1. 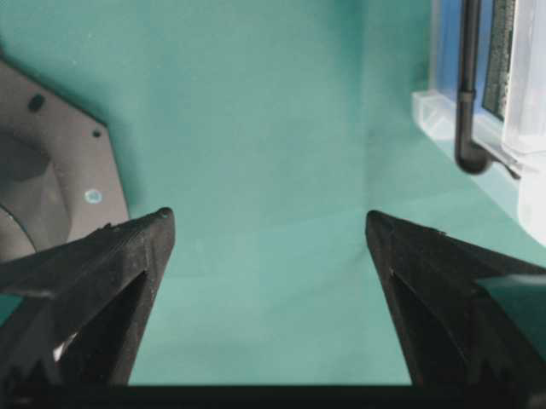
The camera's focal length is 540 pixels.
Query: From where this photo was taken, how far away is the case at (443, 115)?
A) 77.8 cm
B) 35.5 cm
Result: B
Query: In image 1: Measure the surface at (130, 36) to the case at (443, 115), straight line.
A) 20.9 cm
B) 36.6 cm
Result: A
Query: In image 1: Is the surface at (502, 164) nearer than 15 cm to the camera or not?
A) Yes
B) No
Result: B
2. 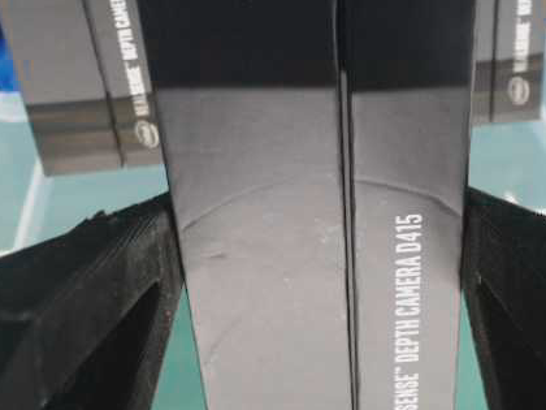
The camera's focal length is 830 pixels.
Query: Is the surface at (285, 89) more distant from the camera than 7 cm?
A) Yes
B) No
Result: A
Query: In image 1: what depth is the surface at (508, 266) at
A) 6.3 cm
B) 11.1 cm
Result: B
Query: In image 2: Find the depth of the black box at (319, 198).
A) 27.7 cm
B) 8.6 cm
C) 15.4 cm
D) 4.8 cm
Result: C
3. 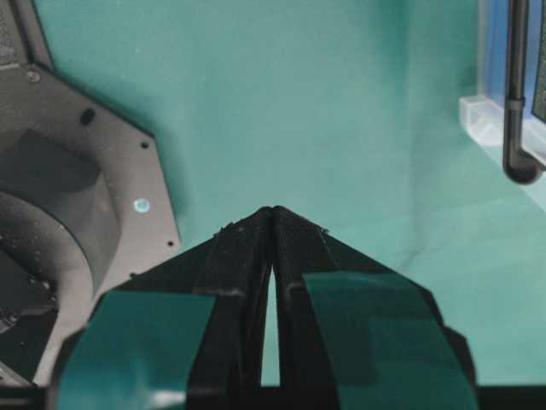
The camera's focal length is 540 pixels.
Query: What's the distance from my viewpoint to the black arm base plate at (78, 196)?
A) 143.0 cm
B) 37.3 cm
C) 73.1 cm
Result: B
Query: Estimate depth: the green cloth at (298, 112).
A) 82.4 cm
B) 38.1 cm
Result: B
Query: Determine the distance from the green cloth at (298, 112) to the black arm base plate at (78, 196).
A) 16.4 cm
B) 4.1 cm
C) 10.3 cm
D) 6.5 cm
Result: A
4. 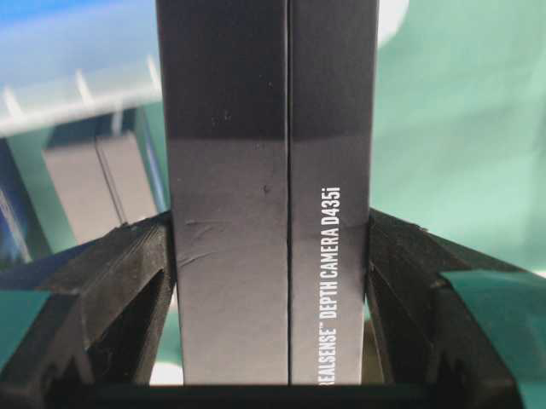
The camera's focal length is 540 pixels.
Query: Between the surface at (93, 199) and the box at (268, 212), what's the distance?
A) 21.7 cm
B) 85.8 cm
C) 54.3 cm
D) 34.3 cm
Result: A
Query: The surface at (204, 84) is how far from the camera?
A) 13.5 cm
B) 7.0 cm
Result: A
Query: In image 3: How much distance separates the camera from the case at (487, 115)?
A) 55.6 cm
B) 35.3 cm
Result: B
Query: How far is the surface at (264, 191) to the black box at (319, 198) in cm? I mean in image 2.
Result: 1.0 cm
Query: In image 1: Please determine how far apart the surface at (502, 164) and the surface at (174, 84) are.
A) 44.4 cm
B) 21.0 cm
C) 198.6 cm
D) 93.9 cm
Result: B
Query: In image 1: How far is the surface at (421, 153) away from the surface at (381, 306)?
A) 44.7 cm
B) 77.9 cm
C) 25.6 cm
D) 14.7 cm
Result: D
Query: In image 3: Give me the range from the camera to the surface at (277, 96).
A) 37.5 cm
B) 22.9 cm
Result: A
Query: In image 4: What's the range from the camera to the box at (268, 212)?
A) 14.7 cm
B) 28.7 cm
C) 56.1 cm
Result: A
